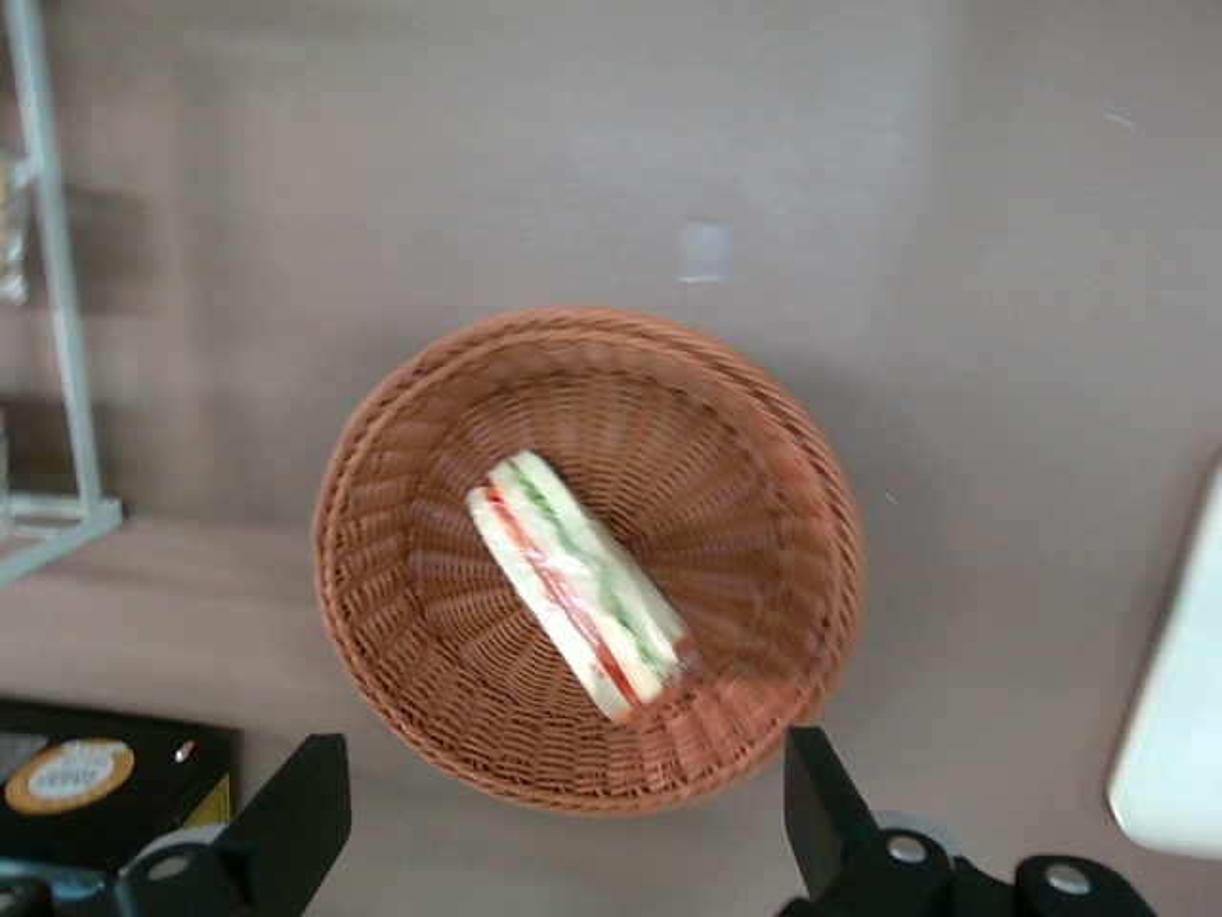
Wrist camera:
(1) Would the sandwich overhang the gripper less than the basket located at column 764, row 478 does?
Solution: yes
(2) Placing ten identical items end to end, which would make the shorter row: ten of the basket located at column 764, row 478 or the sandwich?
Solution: the sandwich
